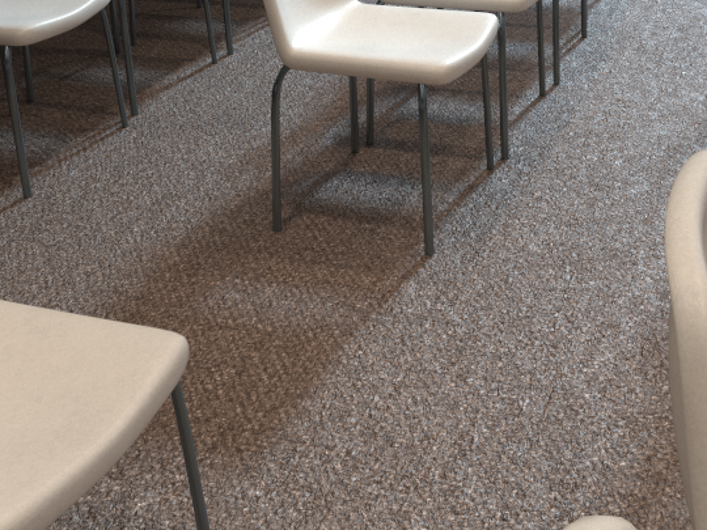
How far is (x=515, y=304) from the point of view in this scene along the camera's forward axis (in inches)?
102

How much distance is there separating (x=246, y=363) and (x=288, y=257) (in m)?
0.44

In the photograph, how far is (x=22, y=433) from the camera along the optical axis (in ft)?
5.05

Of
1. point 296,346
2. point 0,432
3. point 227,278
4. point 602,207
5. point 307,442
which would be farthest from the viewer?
point 602,207

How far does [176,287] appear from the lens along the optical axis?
108 inches

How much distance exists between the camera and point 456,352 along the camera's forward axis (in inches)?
96.2

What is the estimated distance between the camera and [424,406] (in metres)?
2.29

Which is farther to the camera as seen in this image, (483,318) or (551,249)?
(551,249)

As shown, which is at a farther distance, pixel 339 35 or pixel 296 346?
pixel 339 35

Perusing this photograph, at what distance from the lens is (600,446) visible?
2.16 m

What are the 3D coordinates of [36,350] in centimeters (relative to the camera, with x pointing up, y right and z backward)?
(-11, -45, -169)

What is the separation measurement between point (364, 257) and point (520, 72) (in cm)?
134

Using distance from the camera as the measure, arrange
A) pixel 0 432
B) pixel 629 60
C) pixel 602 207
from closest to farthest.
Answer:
1. pixel 0 432
2. pixel 602 207
3. pixel 629 60

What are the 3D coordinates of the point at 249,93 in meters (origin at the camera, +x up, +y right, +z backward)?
(0.57, -0.35, -3.83)

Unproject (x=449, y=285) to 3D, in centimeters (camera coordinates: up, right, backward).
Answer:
(-5, 22, -268)

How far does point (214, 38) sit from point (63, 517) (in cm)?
233

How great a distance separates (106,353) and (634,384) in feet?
3.66

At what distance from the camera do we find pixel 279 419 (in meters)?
2.29

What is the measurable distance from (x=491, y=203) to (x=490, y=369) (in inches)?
29.4

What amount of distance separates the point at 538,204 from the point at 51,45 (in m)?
2.26

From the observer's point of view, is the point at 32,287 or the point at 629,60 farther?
the point at 629,60

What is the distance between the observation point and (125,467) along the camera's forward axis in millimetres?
2195

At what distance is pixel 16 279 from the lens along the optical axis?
282 centimetres
